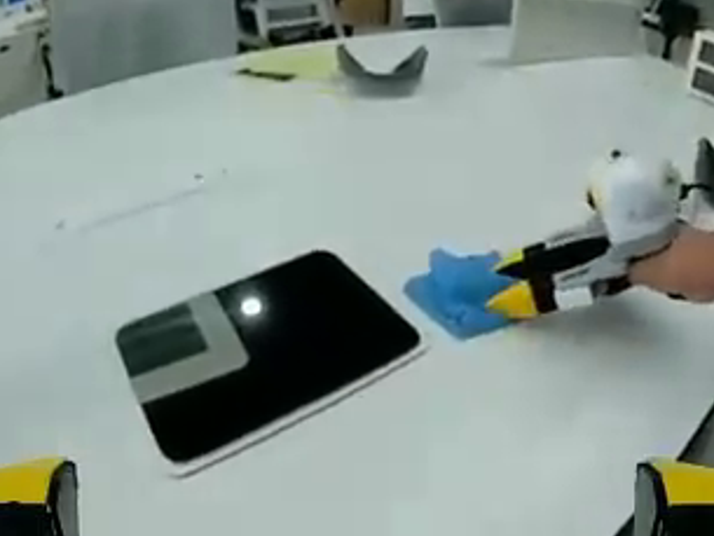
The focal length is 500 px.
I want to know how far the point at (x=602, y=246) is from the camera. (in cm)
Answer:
approximately 39.2 cm
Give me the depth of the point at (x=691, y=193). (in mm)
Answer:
approximately 579 mm
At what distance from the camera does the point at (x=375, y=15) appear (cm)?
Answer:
approximately 437.7 cm
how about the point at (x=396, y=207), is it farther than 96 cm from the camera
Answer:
no
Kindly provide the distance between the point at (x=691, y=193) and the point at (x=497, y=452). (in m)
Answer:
approximately 0.500 m
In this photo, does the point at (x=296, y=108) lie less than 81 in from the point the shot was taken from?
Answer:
yes
